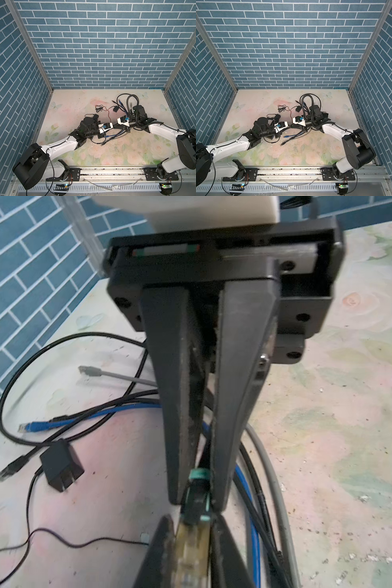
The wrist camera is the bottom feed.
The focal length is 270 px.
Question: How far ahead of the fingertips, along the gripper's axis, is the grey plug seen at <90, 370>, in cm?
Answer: 35.1 cm

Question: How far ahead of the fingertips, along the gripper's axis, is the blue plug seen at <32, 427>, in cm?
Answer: 25.9 cm

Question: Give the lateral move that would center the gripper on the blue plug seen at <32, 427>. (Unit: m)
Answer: 0.228 m to the left

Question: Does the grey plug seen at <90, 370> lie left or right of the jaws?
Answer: left

